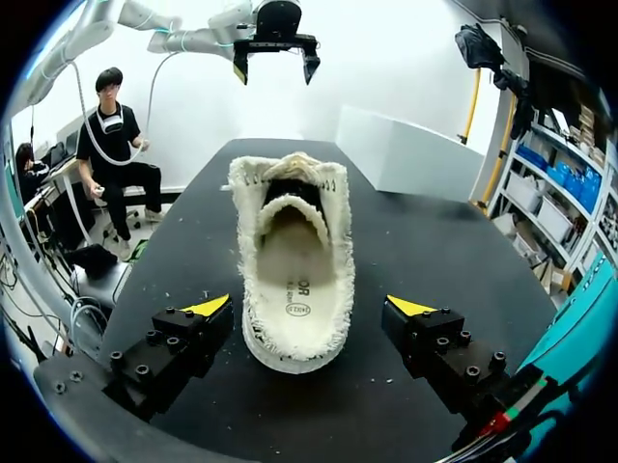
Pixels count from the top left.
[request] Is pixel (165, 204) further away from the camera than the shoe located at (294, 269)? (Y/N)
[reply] Y
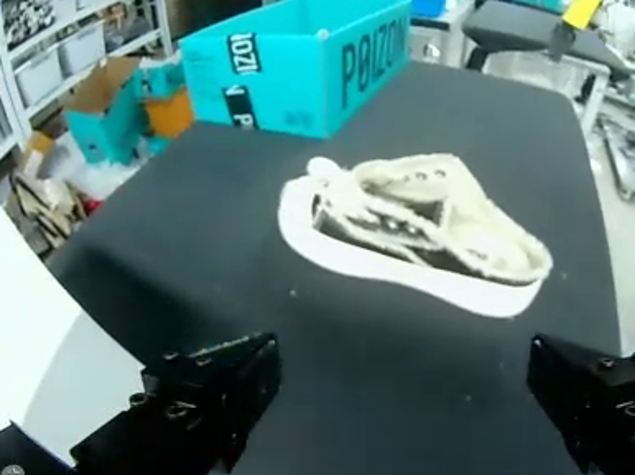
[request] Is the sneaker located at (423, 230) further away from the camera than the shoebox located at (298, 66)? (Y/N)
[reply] N
